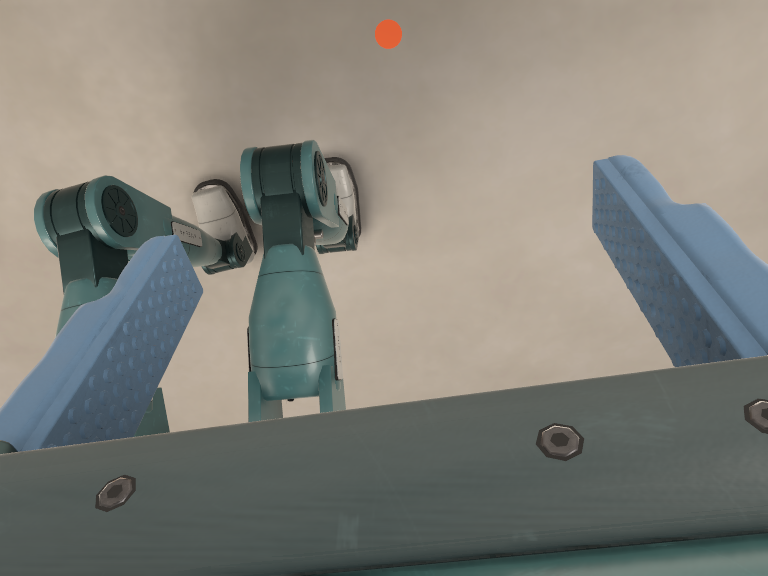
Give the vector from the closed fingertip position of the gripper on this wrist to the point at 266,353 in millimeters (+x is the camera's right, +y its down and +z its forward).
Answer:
(-140, 94, 517)

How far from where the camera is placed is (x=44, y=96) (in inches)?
43.23

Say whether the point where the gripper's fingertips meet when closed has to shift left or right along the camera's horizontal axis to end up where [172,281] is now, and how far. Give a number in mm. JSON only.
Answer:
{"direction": "left", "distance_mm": 55}

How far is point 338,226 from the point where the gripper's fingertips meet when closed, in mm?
742

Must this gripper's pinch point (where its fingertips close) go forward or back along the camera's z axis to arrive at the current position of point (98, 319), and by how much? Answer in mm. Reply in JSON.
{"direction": "back", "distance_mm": 30}

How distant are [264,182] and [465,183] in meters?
0.588

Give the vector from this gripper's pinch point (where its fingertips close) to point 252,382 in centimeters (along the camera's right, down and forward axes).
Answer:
(-15.9, 13.0, 52.6)

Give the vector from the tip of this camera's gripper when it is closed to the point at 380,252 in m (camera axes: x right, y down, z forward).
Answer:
(-0.008, -0.066, 1.139)

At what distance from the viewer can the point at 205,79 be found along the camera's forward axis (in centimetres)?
107.6

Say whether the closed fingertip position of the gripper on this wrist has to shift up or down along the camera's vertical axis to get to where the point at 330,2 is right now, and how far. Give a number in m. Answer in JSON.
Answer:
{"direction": "up", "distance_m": 0.494}

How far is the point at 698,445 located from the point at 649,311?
6.3 centimetres

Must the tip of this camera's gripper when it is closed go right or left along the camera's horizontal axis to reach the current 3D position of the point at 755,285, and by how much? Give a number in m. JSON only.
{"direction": "right", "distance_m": 0.060}

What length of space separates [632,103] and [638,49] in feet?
0.328

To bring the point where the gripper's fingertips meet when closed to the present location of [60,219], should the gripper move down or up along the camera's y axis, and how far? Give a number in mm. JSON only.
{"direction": "up", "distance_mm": 76}

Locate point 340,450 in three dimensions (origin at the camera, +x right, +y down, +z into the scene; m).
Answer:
(-0.005, 0.018, 0.063)

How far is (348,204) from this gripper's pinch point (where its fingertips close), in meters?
1.009

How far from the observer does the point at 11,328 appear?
1.435 metres

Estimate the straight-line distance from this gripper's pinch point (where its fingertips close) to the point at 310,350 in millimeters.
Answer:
531

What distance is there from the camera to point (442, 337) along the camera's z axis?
1.433 metres

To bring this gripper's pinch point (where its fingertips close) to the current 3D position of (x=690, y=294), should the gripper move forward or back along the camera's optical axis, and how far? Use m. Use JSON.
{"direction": "back", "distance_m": 0.058}
